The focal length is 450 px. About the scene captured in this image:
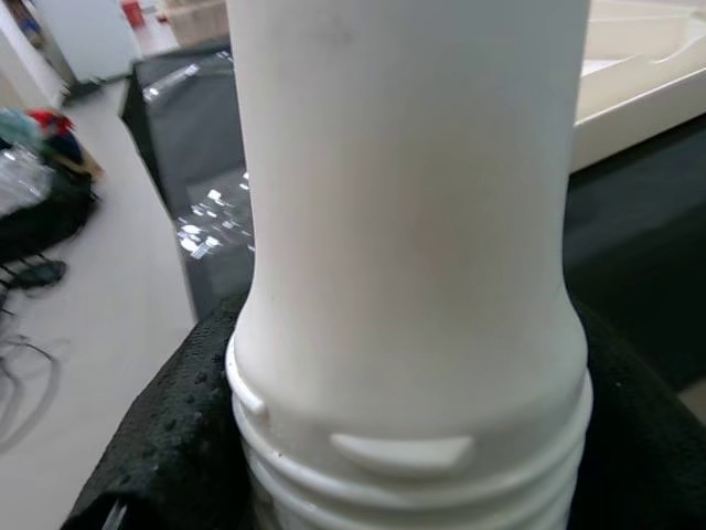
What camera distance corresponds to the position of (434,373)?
0.057 metres

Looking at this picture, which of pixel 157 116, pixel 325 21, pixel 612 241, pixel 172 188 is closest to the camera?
pixel 325 21

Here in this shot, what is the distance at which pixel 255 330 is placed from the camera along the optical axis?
6.2 centimetres

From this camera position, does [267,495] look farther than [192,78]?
No

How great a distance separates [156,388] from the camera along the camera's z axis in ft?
0.201

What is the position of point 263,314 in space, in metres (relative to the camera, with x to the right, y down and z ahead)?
(-0.013, 0.007, 0.061)

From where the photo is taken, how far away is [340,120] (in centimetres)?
5.4

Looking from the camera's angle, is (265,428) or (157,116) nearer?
(265,428)

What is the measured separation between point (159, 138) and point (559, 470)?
515 millimetres

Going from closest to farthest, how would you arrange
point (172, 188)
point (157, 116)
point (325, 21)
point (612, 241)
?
point (325, 21) → point (612, 241) → point (172, 188) → point (157, 116)

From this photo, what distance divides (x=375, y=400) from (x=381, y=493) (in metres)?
0.011

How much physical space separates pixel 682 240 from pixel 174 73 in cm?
67.3

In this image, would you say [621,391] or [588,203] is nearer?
[621,391]

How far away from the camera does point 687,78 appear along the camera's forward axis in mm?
281

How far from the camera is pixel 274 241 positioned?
0.061 meters

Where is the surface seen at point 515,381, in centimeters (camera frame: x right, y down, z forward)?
(2.0, 1.5, 5.8)

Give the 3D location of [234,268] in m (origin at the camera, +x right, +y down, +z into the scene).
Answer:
(-0.078, 0.002, 0.281)

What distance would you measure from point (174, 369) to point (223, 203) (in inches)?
11.79

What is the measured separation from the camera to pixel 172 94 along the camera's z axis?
58.8cm

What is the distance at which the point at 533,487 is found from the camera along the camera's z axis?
57 millimetres

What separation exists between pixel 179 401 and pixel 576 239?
0.236m

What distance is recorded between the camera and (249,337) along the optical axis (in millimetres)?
63

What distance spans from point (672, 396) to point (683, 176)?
264 mm
